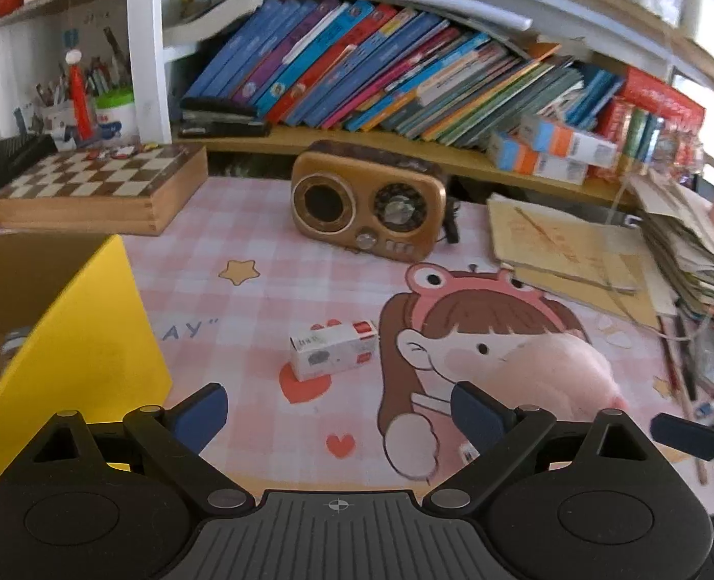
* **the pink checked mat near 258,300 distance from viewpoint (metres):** 0.296
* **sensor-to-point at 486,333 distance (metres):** 0.295
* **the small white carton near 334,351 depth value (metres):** 0.238
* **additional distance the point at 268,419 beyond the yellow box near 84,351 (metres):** 0.088
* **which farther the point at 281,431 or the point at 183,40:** point at 183,40
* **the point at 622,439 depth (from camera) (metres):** 0.073
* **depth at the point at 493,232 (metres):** 0.397
